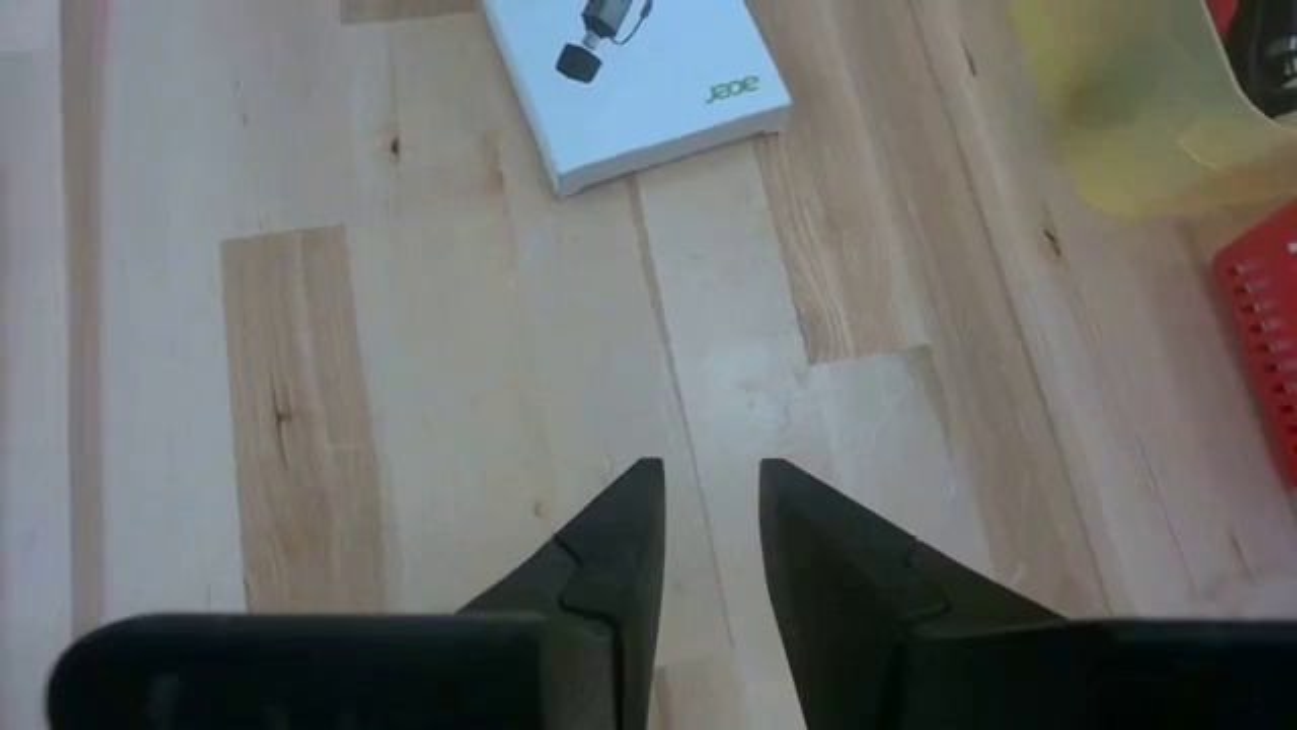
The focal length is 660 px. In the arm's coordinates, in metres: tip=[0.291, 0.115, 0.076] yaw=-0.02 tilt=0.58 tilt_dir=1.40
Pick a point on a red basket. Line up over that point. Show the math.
Red basket: pixel (1259, 260)
Going straight down, the gripper lands at: (654, 494)
Offset right in the image ≈ 0.196 m
Offset up in the image ≈ 0.076 m
Image right, in the arm's axes = (cos(yaw), sin(yaw)) = (cos(-0.02), sin(-0.02)) = (1.000, -0.020)
Image up, in the arm's axes = (-sin(yaw), cos(yaw)) = (0.020, 1.000)
Move = offset right × image right + offset up × image up = 0.196 × (1.000, -0.020) + 0.076 × (0.020, 1.000) = (0.198, 0.072) m
Target = tip + move = (0.291, 0.115) + (0.198, 0.072) = (0.489, 0.187) m
Length of the move = √(0.198² + 0.072²) = 0.211 m
Already lined up (within 0.02 m)? 0.211 ≥ 0.02, so no
